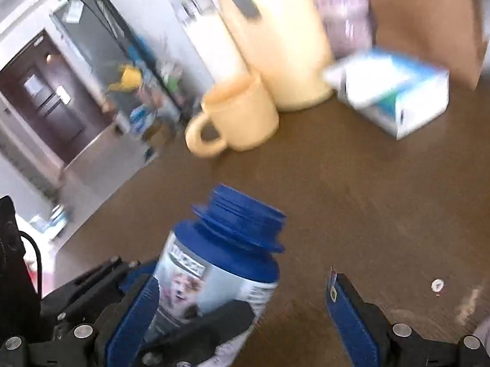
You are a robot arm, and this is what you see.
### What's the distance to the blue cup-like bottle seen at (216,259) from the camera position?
11.9 centimetres

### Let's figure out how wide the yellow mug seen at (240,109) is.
13.1 centimetres

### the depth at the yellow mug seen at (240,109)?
33.8 centimetres

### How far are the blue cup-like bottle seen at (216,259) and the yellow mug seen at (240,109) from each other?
26.4 centimetres

